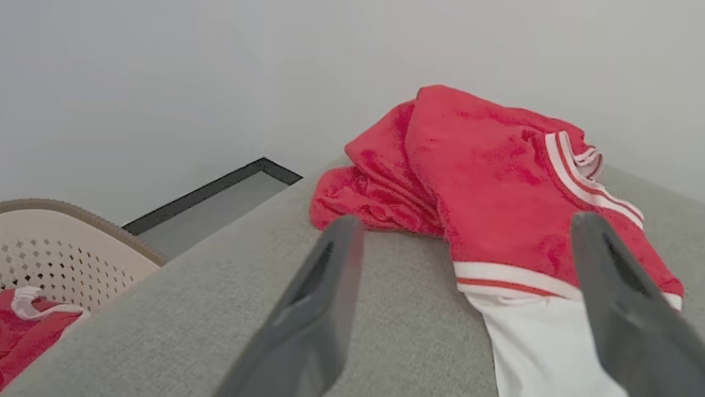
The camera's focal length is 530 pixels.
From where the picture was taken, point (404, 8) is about 69 cm away.
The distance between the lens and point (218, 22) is 80 cm.
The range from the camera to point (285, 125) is 93 cm.
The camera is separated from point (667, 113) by 56 cm.
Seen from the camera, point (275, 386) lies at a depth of 8 cm.
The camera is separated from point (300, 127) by 91 cm.
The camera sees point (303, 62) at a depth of 84 cm.
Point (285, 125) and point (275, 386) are 88 cm apart.
